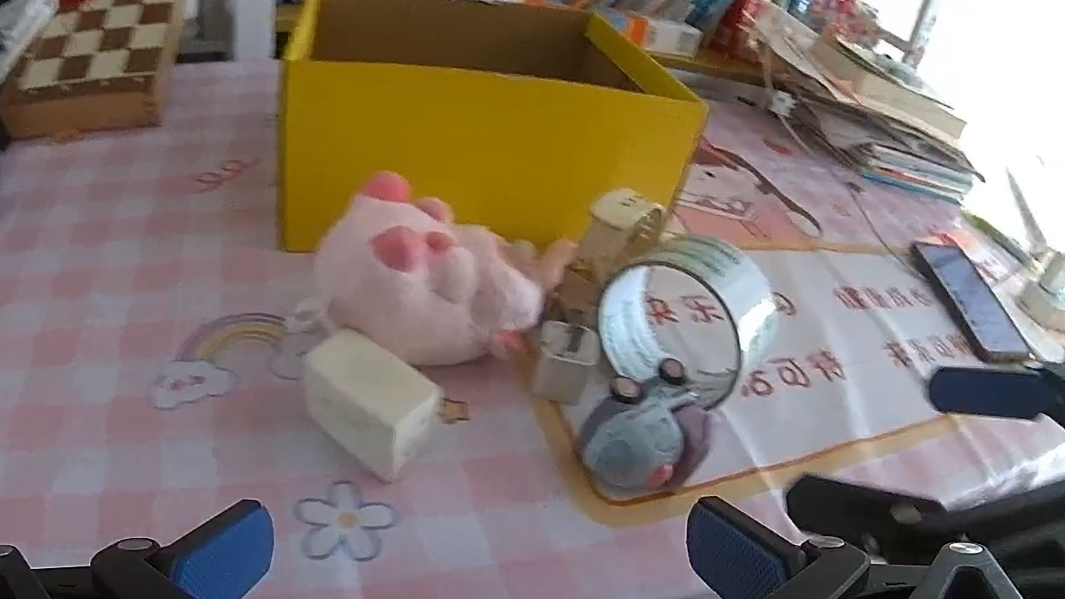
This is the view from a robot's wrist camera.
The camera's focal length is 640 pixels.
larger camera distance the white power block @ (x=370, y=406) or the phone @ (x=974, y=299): phone
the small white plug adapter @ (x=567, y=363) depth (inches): 11.6
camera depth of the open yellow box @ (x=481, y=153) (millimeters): 337
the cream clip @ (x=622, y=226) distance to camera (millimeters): 291
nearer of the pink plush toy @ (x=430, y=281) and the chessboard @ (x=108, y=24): pink plush toy
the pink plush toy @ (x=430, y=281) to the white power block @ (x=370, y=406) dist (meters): 0.060
